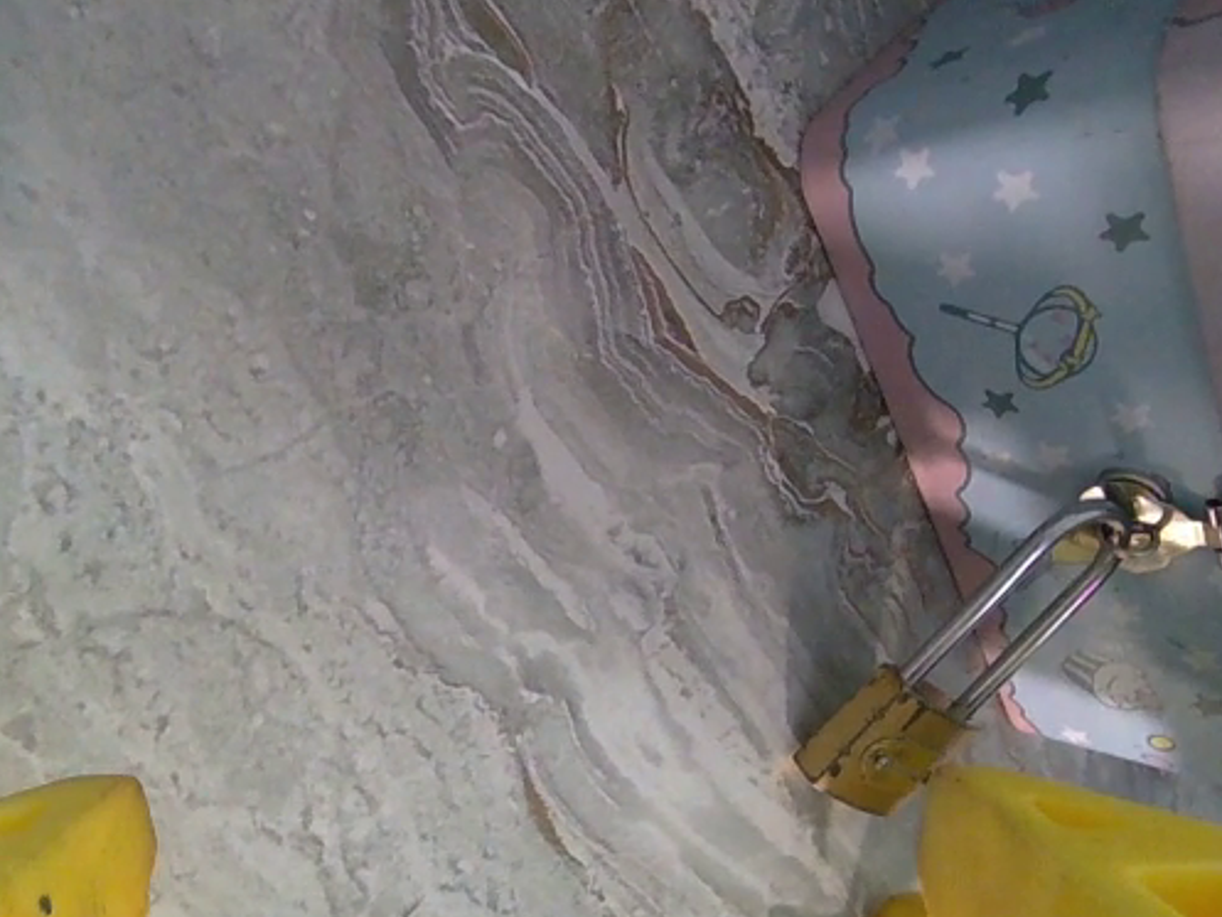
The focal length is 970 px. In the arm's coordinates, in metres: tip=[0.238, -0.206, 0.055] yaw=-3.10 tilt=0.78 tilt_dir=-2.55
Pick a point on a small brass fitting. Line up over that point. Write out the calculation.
Small brass fitting: pixel (1193, 527)
Where the gripper would land: (321, 717)
Offset right in the picture ≈ 0.136 m
Offset up in the picture ≈ 0.018 m
Picture right, in the arm's axes = (cos(yaw), sin(yaw)) = (cos(-3.10), sin(-3.10)) = (-0.999, -0.042)
Picture up, in the arm's axes = (-sin(yaw), cos(yaw)) = (0.042, -0.999)
Move = offset right * picture right + offset up * picture up = 0.136 * (-0.999, -0.042) + 0.018 * (0.042, -0.999) = (-0.135, -0.024) m
New position = tip + move = (0.238, -0.206) + (-0.135, -0.024) = (0.103, -0.230) m
Length of the move = sqrt((-0.135)^2 + (-0.024)^2) = 0.137 m
Lined up before the move (within 0.02 m)? 0.137 >= 0.02, so no
